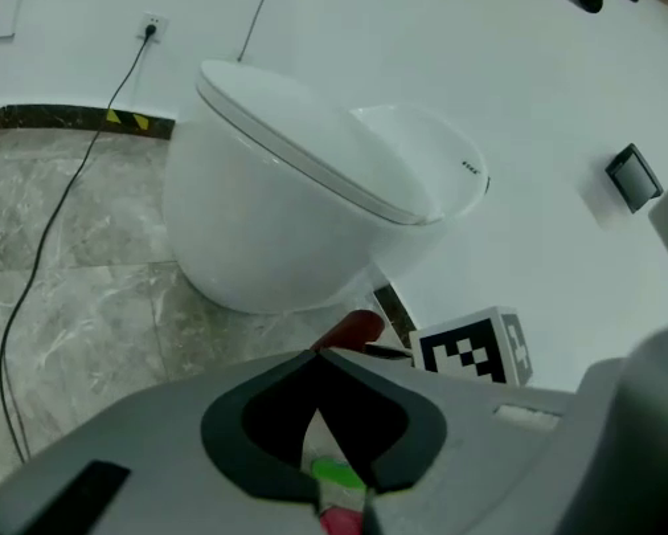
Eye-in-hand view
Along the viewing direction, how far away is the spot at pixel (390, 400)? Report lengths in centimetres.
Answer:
6.4 cm
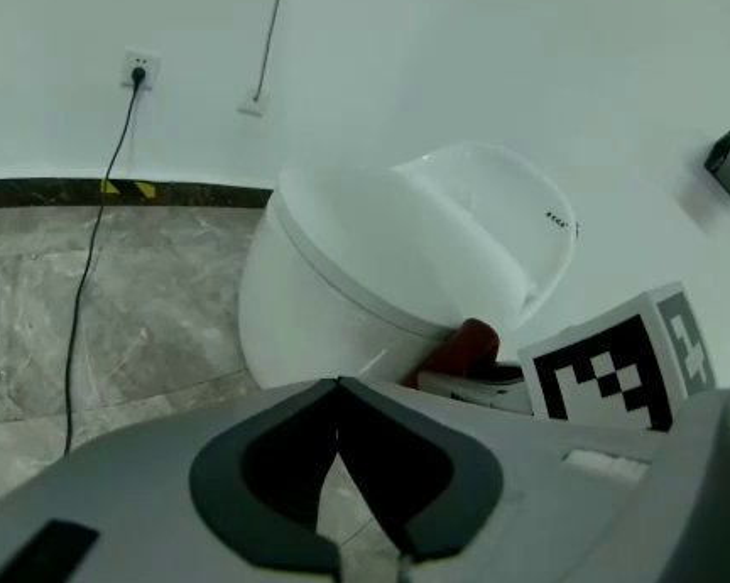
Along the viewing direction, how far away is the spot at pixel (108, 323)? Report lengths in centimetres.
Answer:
39.1 cm
